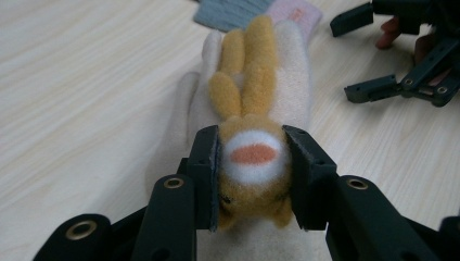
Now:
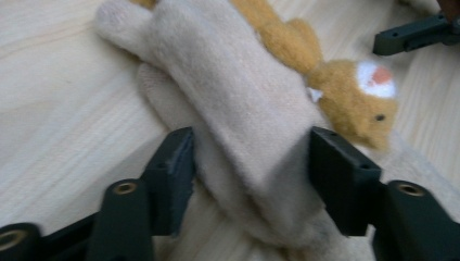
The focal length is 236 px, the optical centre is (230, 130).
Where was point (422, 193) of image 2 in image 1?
on the gripper
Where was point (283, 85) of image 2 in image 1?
hidden
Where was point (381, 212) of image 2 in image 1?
on the gripper
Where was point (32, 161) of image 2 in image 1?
hidden
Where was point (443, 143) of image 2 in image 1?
[409, 193]
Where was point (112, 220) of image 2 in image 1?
on the gripper
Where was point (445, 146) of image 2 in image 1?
[411, 197]
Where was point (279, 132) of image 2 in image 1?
hidden
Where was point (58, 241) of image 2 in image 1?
on the gripper
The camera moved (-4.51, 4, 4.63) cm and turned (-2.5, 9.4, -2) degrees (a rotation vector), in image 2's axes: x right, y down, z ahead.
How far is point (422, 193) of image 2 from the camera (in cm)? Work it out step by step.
Match in image 1: it moves with the camera, so can't triangulate
Estimated depth ≈ 6.2 cm
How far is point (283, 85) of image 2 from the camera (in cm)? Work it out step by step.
Match in image 1: hidden, so can't triangulate
Estimated depth ≈ 9.6 cm
